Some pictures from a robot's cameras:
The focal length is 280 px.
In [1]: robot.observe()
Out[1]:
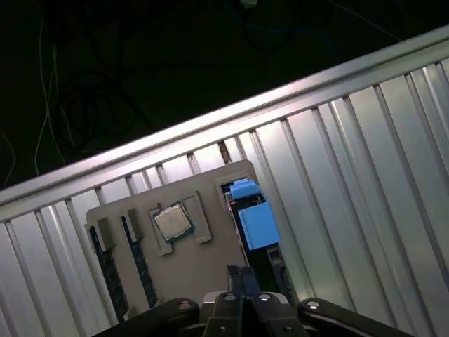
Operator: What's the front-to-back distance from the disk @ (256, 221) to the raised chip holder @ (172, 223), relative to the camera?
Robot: about 140 millimetres
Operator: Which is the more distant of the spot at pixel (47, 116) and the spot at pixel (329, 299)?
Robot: the spot at pixel (47, 116)
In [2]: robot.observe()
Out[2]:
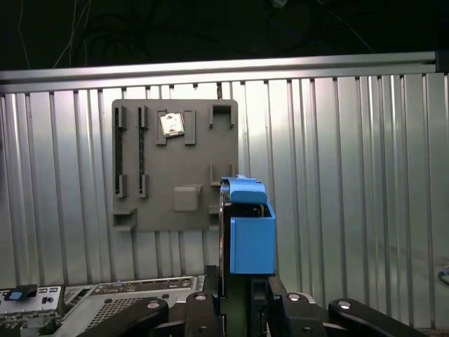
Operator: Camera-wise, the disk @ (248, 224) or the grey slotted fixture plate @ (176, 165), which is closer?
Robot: the disk
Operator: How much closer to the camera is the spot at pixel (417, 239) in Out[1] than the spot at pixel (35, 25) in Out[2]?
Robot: 918 millimetres
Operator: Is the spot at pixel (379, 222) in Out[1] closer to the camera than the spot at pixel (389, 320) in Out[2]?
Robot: no
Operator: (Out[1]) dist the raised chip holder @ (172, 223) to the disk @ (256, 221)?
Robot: about 163 millimetres
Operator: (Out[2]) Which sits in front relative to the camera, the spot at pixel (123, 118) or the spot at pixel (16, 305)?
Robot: the spot at pixel (16, 305)
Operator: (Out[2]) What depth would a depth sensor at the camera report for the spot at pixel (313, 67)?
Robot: about 476 millimetres
